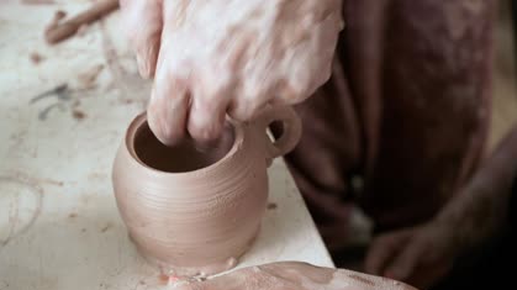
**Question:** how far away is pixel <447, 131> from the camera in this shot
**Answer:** 996 mm.

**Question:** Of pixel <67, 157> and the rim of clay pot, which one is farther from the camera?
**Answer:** Pixel <67, 157>.

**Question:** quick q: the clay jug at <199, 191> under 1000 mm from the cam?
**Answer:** Yes.

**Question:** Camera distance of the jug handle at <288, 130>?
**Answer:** 676 mm.

